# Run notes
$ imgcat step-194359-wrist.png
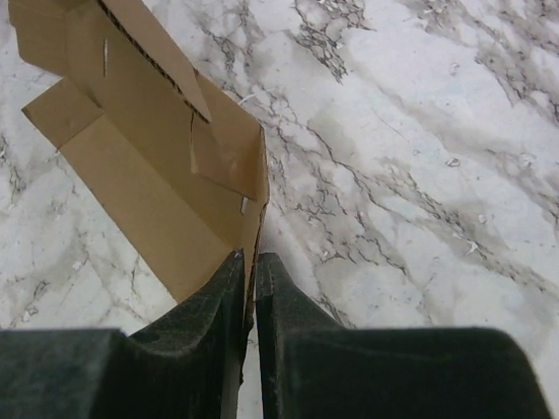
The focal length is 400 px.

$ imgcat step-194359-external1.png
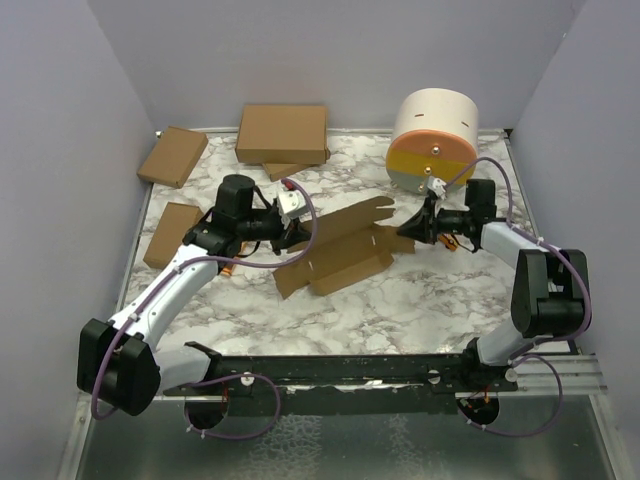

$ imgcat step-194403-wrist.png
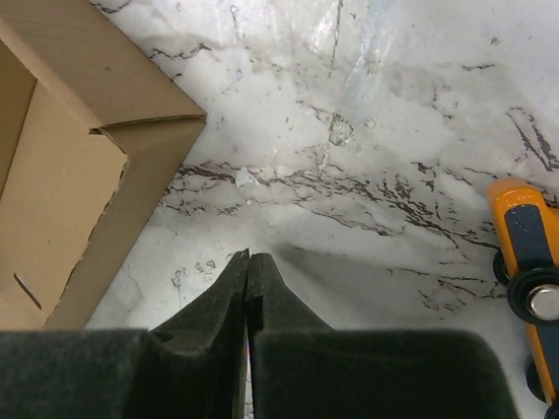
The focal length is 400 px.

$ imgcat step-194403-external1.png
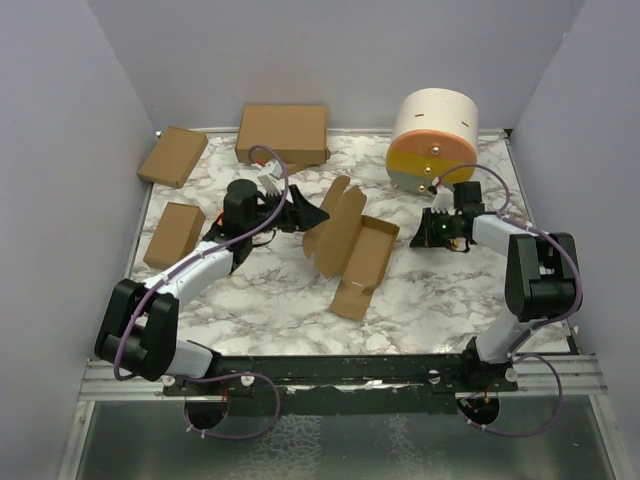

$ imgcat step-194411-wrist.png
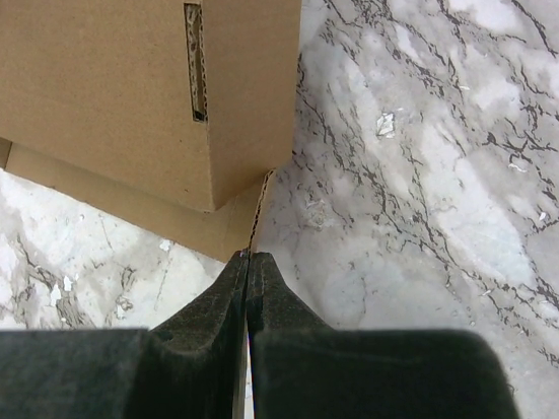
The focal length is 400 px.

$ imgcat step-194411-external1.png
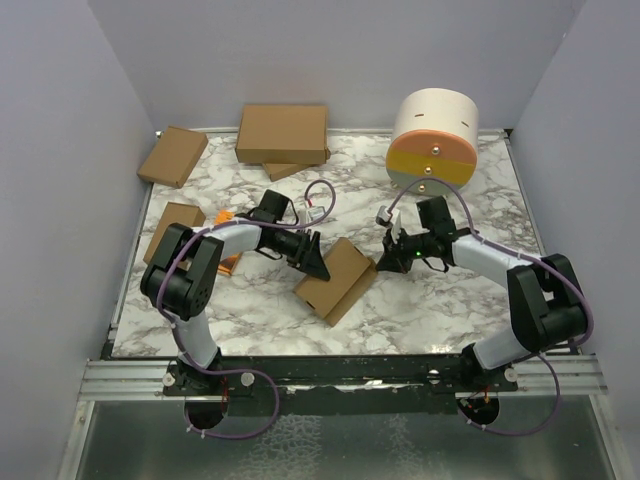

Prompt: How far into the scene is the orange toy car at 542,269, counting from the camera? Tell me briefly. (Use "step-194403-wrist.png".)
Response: Somewhere near 4.0 inches.

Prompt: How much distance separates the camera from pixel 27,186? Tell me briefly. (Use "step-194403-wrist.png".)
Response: I'd estimate 8.5 inches.

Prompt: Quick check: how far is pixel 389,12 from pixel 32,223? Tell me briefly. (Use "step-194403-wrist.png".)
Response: Straight line: 8.4 inches.

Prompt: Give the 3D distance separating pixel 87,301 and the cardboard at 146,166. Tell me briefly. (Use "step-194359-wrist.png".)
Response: approx 4.0 inches

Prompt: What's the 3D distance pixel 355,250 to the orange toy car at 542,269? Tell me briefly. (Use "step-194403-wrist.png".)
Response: Around 2.3 inches, point to point.

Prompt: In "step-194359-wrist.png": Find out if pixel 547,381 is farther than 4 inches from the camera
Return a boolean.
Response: True

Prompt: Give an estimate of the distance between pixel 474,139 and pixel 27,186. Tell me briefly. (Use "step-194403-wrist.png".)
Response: About 8.6 inches, straight-line.

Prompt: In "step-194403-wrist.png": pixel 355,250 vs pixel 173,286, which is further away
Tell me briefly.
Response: Pixel 173,286 is more distant.

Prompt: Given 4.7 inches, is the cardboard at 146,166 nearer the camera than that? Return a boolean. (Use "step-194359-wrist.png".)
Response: False

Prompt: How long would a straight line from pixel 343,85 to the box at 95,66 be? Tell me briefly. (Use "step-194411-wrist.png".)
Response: About 4.2 inches, straight-line.

